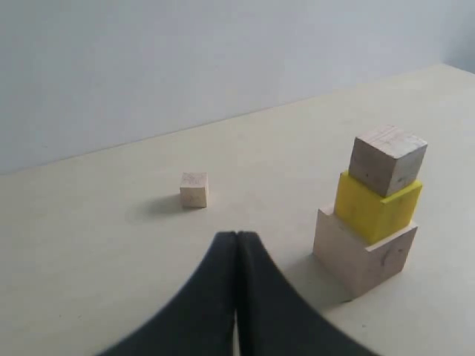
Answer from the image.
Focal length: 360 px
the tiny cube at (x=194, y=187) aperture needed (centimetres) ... 4.2
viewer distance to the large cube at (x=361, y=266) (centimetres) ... 40.9
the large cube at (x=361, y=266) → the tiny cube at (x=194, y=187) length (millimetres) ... 260
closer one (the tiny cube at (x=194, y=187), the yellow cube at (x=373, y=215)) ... yellow cube
